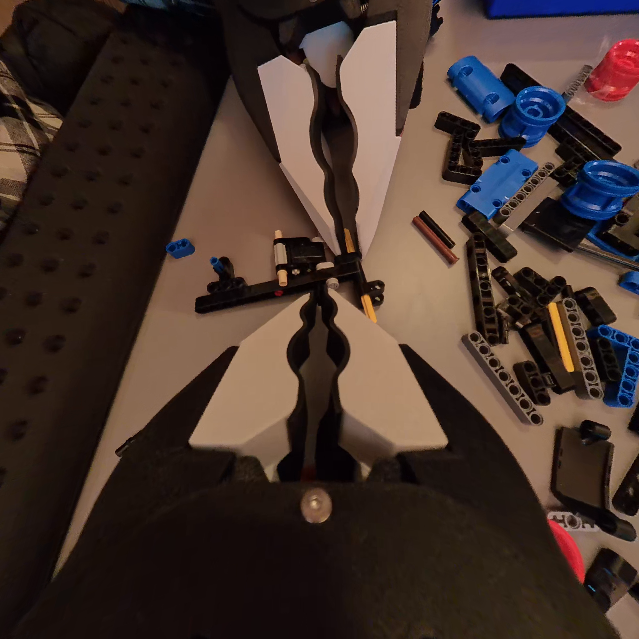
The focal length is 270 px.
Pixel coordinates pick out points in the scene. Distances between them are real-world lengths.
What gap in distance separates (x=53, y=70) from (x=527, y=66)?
1.786 feet

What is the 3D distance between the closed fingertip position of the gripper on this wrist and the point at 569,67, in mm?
274

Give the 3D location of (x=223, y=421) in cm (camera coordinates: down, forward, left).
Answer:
(2.6, 6.8, 2.4)

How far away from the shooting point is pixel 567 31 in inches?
8.73

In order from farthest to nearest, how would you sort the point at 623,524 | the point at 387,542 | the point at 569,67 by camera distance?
the point at 569,67 > the point at 623,524 > the point at 387,542

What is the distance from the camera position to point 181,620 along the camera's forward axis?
0.122 feet

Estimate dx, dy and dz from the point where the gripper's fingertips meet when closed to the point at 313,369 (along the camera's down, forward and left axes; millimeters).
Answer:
(44, 2, 4)

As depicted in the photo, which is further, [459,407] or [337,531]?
[459,407]

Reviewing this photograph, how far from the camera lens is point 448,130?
197 millimetres

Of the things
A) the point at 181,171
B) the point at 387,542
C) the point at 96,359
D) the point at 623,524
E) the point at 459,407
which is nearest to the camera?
the point at 387,542

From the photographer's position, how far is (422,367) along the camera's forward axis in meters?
0.085

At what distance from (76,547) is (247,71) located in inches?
7.05

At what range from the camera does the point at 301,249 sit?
0.540 feet

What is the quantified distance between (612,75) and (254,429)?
32.1 cm

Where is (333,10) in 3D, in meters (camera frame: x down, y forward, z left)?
(-0.134, 0.117, -0.006)

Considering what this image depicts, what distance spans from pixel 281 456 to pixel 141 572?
38mm

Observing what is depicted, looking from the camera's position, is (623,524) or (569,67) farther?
(569,67)

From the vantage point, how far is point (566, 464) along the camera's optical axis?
13.2 cm

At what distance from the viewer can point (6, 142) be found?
0.170 m

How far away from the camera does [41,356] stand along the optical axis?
0.464 ft

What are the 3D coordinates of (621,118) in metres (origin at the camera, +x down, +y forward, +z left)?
(-0.146, 0.195, -0.219)

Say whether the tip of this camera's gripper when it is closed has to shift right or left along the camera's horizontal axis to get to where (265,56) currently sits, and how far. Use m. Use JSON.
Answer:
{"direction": "left", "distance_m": 0.026}

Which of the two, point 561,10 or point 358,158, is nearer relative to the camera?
point 358,158

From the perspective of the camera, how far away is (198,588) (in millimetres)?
40

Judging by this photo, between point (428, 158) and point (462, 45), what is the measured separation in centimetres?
12.4

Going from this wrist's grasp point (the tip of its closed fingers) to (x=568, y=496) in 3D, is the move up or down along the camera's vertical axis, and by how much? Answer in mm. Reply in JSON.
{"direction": "down", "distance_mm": 100}

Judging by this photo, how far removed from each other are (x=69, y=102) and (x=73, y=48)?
6.1cm
